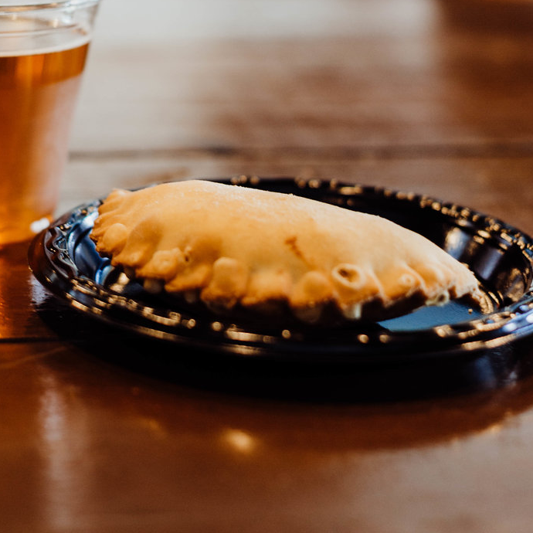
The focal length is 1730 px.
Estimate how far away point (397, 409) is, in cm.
46.5
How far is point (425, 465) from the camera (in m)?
0.445
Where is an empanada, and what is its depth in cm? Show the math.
Position in the image: (273, 251)
Opposite edges: (96, 223), (478, 286)
Apparent span = √((478 − 96)² + (286 − 223)²) = 387 px
Physical span ≈ 10.8 cm
Distance = focal length × physical span / apparent span = 1730 × 10.8 / 387 = 48.3 cm
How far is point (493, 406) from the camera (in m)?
0.468
